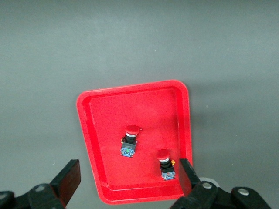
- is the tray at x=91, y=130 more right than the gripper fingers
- No.
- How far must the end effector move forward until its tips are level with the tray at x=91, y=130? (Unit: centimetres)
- About 26.9 cm.
